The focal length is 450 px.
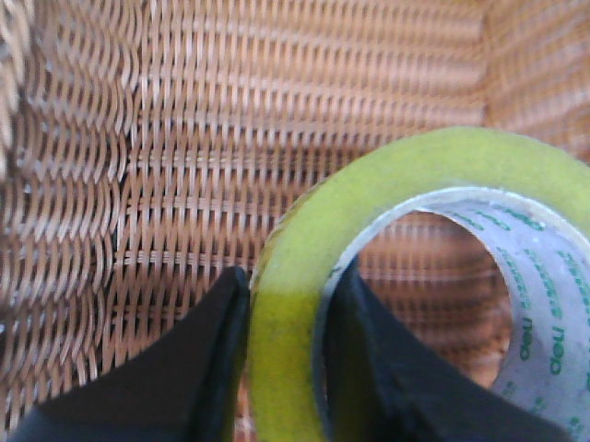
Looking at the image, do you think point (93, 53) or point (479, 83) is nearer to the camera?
point (93, 53)

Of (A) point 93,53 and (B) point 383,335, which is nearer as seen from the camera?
(B) point 383,335

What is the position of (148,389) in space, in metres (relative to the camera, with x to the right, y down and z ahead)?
(-0.021, 0.027, 0.064)

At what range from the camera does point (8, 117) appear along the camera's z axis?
0.485 feet

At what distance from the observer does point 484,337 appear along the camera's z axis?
0.671 feet

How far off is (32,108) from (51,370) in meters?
0.094

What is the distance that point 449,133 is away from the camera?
110 mm

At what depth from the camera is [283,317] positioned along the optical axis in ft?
0.352

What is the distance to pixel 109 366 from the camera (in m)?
0.190

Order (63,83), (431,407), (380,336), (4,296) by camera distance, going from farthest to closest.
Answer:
(63,83), (4,296), (380,336), (431,407)

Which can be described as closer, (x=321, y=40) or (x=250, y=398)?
(x=250, y=398)

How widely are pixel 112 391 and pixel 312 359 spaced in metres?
0.054

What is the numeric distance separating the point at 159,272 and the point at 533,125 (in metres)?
0.175

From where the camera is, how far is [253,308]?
108 millimetres

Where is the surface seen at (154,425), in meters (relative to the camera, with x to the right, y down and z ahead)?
(-0.017, 0.027, 0.054)

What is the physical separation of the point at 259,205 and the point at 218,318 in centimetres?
11.7

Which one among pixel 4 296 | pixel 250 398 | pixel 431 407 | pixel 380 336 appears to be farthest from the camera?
pixel 4 296

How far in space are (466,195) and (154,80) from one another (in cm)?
15.7

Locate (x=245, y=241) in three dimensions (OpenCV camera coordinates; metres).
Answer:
(-0.022, 0.018, 0.200)

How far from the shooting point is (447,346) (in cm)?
20.2

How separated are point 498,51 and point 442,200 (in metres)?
0.147

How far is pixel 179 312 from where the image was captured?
0.192 meters

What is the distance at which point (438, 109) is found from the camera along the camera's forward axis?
0.730 ft
